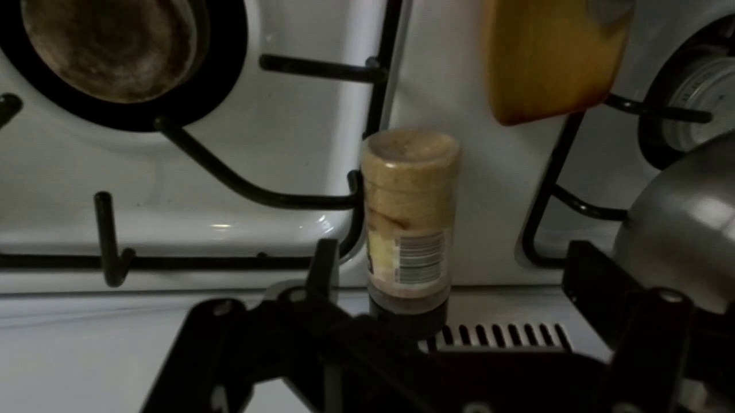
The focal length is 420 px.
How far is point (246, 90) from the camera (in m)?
0.205
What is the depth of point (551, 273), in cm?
28.4
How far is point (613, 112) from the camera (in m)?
0.256
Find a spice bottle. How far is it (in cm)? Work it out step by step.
Position in the image: (410, 211)
Edges: (365, 229), (453, 236)
Span in pixels = sqrt((453 - 365)^2 + (236 - 229)^2) = 88 px
Actual span: about 4.0 cm
Distance = focal length * actual span / span in pixels = 420 * 4.0 / 88 = 19.1 cm
